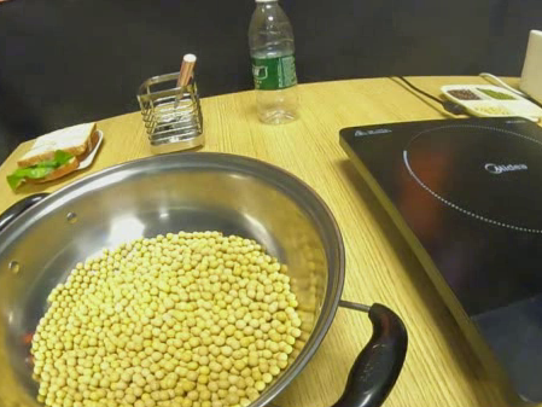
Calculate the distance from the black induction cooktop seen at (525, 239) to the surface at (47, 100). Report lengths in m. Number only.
0.933
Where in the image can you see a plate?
(92, 152)
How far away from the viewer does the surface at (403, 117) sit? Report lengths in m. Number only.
0.550
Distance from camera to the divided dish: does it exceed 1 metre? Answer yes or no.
no
